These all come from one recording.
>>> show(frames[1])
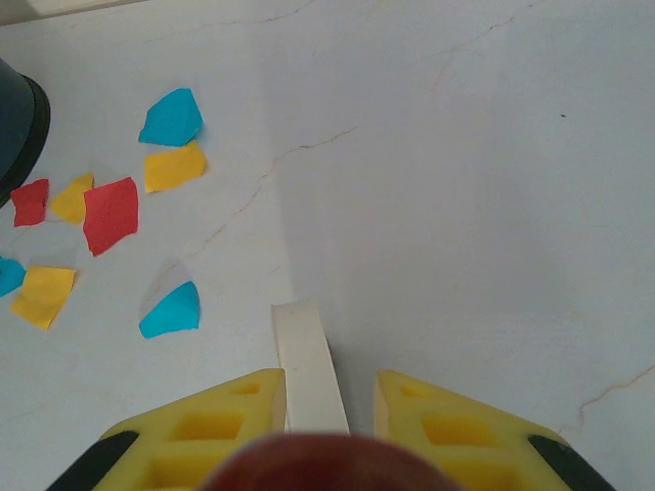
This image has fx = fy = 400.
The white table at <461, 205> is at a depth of 279 millimetres.
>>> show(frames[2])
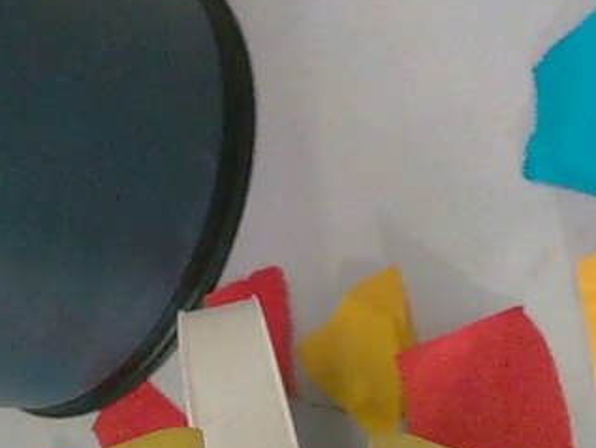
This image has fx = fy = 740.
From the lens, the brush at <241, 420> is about 161 millimetres away.
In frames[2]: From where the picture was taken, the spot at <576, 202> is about 218 millimetres away.
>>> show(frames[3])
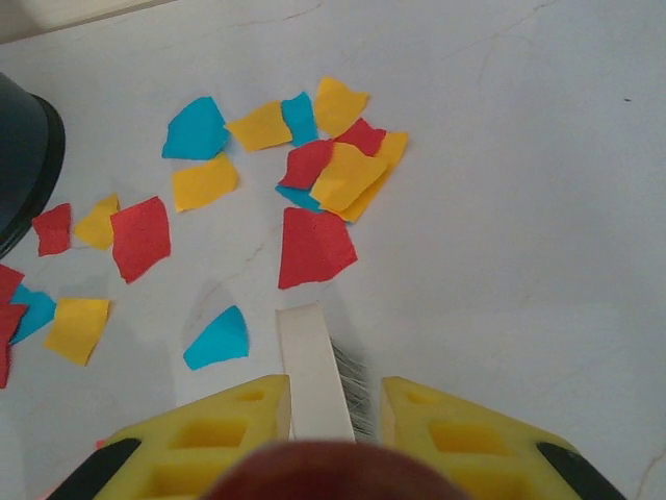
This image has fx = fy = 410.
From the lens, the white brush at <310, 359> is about 167 millimetres away.
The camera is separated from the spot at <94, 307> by 316 millimetres.
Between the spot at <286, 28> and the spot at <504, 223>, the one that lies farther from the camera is the spot at <286, 28>.
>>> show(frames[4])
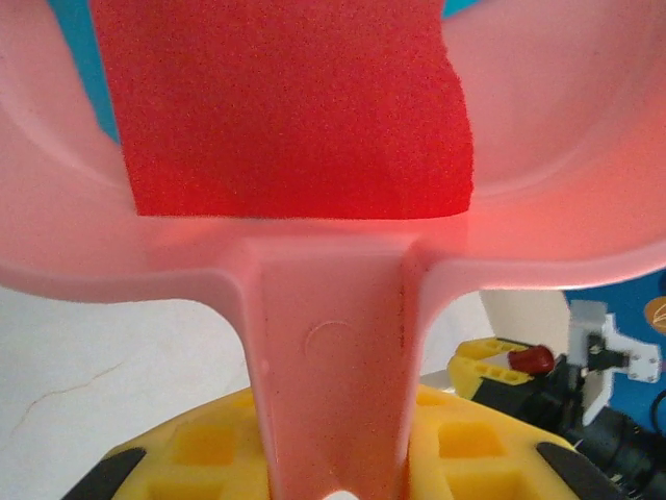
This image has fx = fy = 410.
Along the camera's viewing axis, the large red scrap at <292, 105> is 72 millimetres out.
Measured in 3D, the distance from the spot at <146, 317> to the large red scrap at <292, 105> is 375 millimetres.
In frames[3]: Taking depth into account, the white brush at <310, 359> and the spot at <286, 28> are 333 millimetres apart.
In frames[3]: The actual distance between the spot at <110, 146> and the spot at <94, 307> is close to 158 millimetres.
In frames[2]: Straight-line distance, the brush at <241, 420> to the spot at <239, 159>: 152 millimetres.
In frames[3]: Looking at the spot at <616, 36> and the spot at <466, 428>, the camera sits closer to the spot at <466, 428>.
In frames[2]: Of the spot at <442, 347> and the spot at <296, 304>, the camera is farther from the spot at <296, 304>.
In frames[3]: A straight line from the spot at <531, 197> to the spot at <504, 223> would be 25 millimetres long.
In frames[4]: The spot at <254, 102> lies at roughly 72 millimetres from the camera.
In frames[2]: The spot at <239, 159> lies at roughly 296 millimetres from the camera.
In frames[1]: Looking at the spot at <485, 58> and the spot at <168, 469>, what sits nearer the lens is the spot at <168, 469>.
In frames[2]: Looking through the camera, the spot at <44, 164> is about 237 millimetres away.
